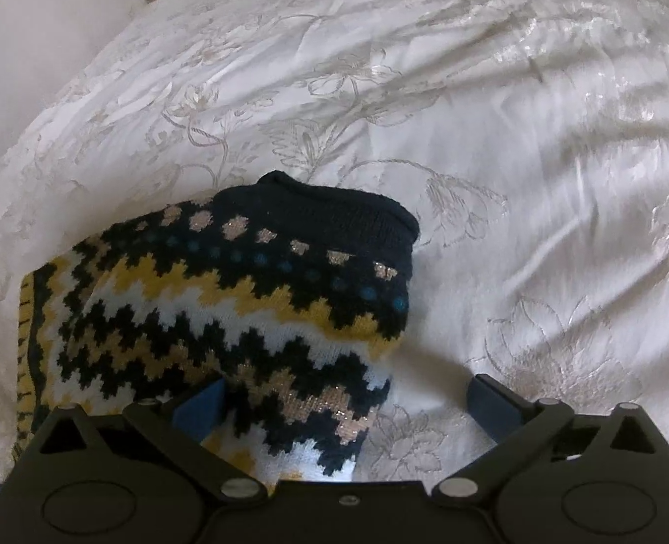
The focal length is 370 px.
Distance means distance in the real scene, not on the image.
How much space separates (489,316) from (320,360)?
0.064 metres

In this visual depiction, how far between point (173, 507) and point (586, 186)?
18.4cm

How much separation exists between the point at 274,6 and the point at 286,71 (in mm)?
185

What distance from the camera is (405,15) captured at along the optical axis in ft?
0.826

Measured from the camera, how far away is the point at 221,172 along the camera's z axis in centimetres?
20.8

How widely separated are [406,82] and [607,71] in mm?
137

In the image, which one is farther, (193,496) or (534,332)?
(534,332)

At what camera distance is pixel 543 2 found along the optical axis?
22.4 cm

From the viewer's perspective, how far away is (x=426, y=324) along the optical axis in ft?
0.445

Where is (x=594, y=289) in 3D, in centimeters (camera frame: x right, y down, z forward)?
(10.0, 0.5, 11.9)

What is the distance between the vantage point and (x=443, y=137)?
0.568ft

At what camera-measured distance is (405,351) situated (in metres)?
0.133

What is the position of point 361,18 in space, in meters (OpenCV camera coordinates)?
(0.019, -0.217, 0.266)

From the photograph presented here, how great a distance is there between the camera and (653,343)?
3.99 inches

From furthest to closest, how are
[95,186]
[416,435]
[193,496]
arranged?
[95,186]
[416,435]
[193,496]

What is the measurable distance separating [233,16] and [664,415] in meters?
0.518

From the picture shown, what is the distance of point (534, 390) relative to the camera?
11.2 centimetres

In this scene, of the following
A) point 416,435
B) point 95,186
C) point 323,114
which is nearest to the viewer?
point 416,435

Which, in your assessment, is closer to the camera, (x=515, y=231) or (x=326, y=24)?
(x=515, y=231)

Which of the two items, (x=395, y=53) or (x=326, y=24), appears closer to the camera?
(x=395, y=53)

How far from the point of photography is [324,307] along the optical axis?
0.130m

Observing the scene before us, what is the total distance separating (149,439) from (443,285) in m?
0.114

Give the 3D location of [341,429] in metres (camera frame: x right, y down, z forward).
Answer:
(0.002, 0.054, 0.121)
